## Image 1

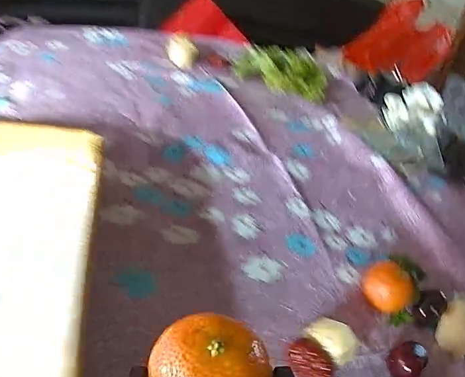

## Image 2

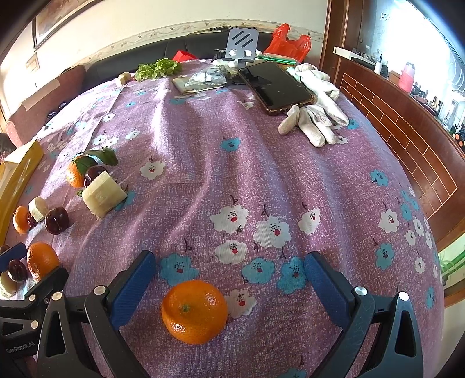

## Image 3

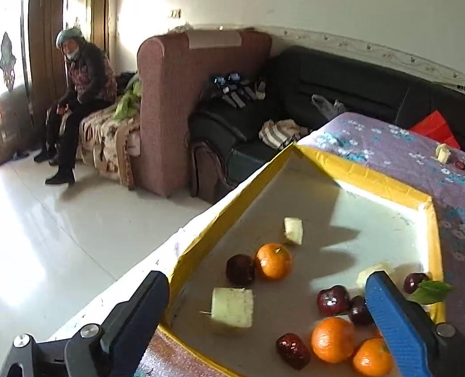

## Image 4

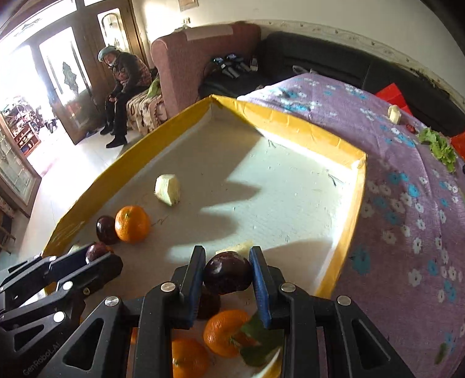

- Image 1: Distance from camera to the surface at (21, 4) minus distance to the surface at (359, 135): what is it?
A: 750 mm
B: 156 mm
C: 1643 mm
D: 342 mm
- A
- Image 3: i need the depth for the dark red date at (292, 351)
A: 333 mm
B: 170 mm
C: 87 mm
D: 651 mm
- B
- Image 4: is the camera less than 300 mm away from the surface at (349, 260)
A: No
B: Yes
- B
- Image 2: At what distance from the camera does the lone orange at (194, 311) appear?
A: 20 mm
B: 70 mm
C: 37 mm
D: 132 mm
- B
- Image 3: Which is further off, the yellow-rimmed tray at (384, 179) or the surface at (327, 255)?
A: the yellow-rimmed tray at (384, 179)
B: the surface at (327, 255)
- A
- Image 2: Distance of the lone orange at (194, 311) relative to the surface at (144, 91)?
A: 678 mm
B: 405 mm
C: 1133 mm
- B
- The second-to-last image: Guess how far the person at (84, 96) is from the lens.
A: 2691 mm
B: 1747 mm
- B
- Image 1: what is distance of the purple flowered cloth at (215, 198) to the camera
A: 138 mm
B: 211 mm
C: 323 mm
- C
